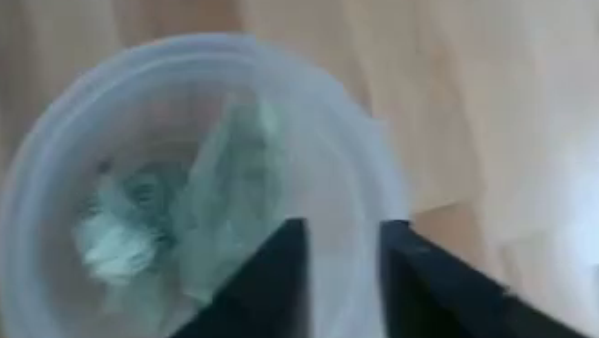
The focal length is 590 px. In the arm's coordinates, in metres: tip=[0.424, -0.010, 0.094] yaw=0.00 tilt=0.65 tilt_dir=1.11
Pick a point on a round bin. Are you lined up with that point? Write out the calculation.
Round bin: at (49, 177)
Going straight down, the gripper lands at: (228, 253)
Error right in the picture: about -0.056 m
Error up in the picture: about 0.016 m
Picture right, in the arm's axes = (cos(yaw), sin(yaw)) = (cos(0.00), sin(0.00)) = (1.000, 0.000)
Picture up, in the arm's axes = (-sin(yaw), cos(yaw)) = (0.000, 1.000)
Move = error right * picture right + error up * picture up = -0.056 * (1.000, 0.000) + 0.016 * (0.000, 1.000) = (-0.056, 0.016) m
New position = tip + move = (0.424, -0.010) + (-0.056, 0.016) = (0.368, 0.006) m
Distance to move = sqrt((-0.056)^2 + 0.016^2) = 0.058 m
Lined up (within 0.02 m)? 0.058 >= 0.02, so no
